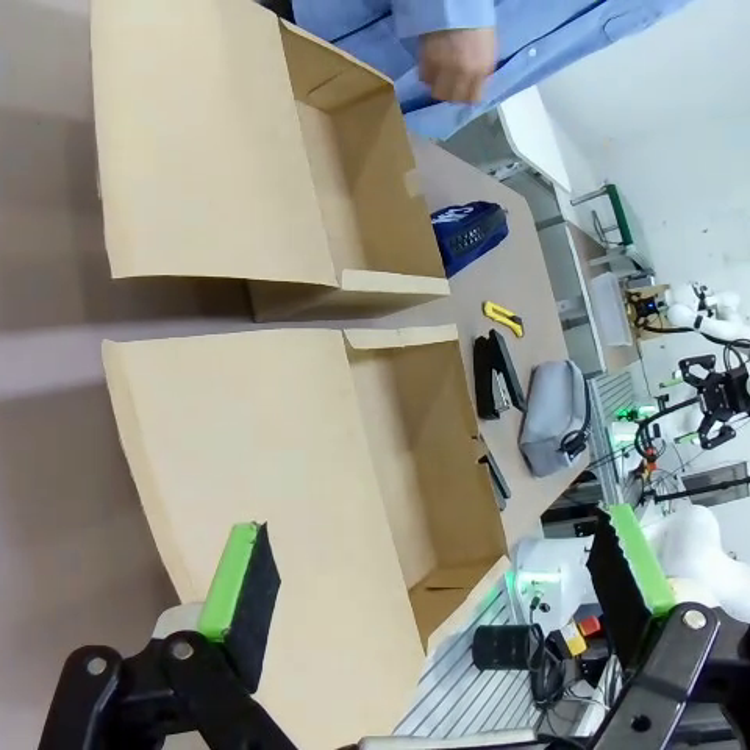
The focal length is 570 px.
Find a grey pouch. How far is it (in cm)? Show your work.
Location: (557, 417)
Edges: (526, 413), (590, 426)
Apparent size = √((590 - 526)² + (426 - 413)²) = 65 px
Actual size ≈ 10.4 cm
Depth = focal length × actual size / apparent size = 570 × 10.4 / 65 = 91.2 cm
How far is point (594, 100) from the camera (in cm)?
261.8
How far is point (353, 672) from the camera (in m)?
0.280
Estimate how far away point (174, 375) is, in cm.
23.5
